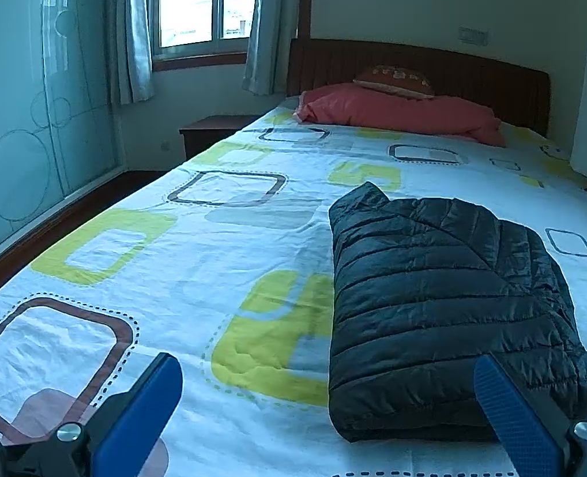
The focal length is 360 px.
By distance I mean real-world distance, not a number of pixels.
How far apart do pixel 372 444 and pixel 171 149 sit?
2.245 meters

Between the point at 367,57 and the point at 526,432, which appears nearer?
the point at 526,432

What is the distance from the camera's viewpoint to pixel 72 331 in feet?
1.213

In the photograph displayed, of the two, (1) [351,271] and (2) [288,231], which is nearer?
(1) [351,271]

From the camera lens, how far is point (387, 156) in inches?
37.55

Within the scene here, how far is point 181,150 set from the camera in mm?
2160

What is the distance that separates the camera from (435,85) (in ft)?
4.926

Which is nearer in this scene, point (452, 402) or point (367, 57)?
point (452, 402)

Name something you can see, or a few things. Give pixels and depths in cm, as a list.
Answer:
- bed sheet (157, 300): 42.6 cm
- nightstand (209, 133): 169.3 cm
- red pillow (399, 113): 127.3 cm
- black quilted puffer jacket (446, 306): 26.8 cm

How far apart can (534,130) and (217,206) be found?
1.594 meters

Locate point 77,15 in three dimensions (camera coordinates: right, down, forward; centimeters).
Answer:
(-137.2, -138.6, 158.6)

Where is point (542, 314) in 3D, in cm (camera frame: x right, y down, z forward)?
(20.7, 6.1, 24.1)

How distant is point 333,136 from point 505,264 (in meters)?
0.905

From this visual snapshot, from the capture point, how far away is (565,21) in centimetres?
111.9

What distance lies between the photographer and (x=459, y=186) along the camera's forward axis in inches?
30.38

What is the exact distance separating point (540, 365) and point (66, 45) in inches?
96.02

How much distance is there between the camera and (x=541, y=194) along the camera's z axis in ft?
2.490

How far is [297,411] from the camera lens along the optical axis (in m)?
0.277
